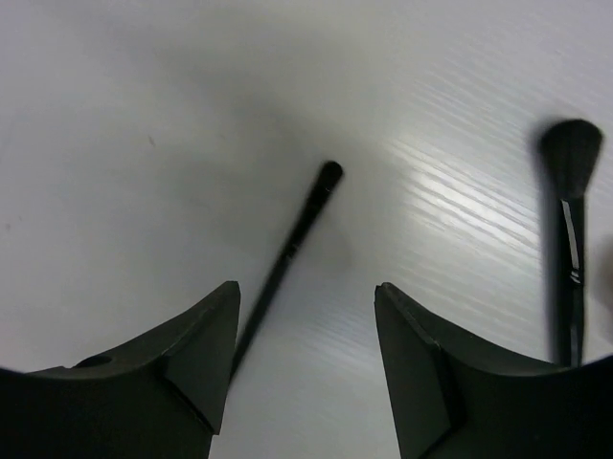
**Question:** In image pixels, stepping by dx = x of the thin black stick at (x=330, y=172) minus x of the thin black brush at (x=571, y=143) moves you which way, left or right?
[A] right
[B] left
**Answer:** [B] left

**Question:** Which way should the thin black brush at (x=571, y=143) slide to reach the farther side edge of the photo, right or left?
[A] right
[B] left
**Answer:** [B] left

